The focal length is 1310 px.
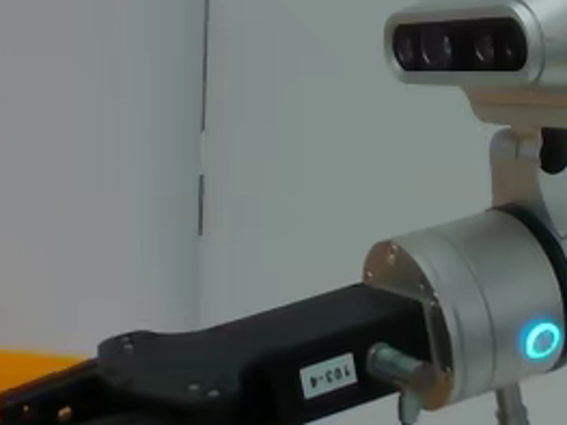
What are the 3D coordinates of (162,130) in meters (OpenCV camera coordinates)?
(-0.082, -0.056, 0.887)

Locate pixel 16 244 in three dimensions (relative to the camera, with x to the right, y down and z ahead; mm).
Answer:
(-150, 18, 743)

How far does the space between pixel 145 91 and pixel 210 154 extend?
0.088 metres

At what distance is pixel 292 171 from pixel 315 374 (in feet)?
1.616

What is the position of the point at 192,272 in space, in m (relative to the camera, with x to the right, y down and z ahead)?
(-0.065, 0.043, 0.943)

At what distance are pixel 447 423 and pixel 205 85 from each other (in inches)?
11.39

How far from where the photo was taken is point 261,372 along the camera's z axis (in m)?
0.422

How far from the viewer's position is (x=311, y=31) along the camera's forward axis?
902mm

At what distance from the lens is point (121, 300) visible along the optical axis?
2.800 ft

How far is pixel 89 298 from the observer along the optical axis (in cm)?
81.7

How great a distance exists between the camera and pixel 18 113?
2.418 feet

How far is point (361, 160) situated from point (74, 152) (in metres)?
0.207

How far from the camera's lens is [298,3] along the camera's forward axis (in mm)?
904

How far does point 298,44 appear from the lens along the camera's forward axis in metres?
0.906

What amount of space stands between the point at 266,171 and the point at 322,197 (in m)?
0.045

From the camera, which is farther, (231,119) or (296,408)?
(231,119)

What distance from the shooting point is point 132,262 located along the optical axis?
0.862 metres

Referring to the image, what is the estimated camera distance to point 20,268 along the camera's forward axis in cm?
74.7

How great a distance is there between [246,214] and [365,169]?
0.309ft
